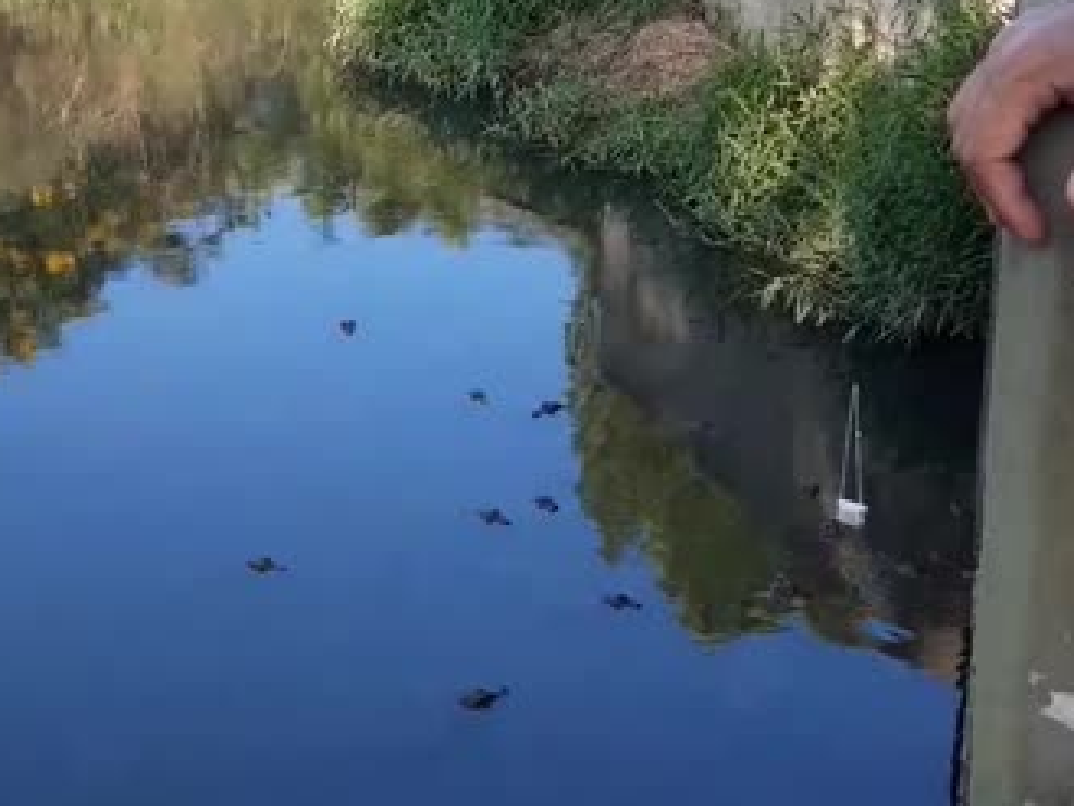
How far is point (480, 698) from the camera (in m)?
5.328
